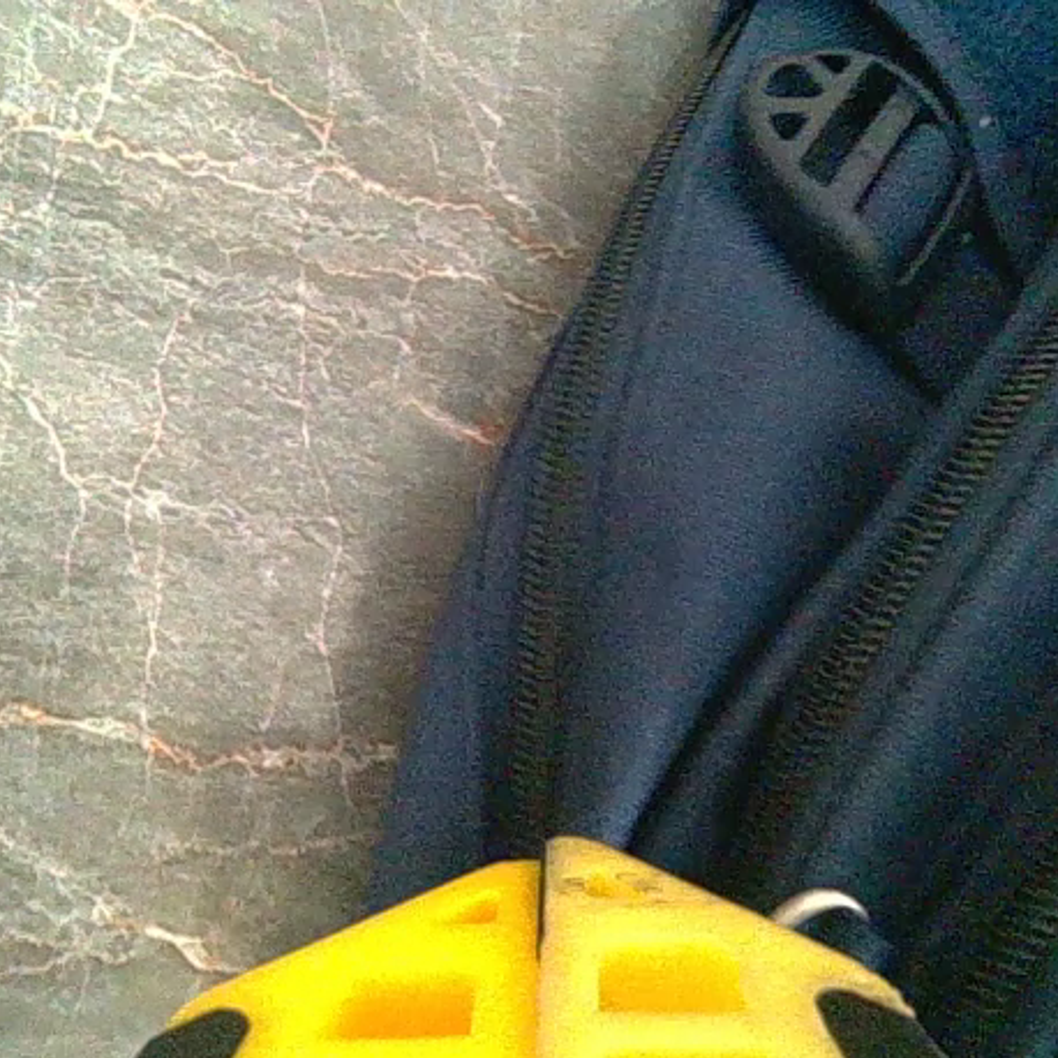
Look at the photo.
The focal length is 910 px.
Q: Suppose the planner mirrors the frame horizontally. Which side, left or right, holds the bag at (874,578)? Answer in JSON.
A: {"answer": "left"}
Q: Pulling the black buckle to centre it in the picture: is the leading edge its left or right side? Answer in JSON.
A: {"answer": "left"}
